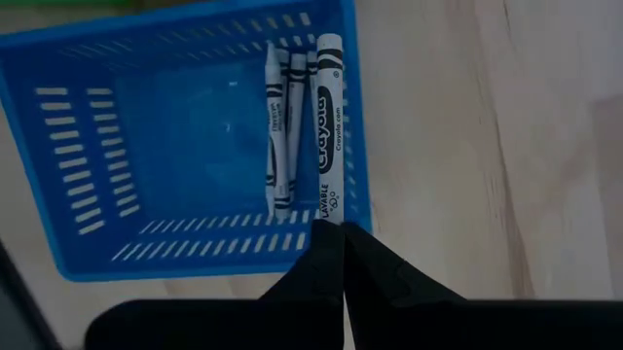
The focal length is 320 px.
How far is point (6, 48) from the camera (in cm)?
12.6
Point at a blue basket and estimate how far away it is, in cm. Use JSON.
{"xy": [98, 146], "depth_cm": 17.1}
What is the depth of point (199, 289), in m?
0.213
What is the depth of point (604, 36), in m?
0.156
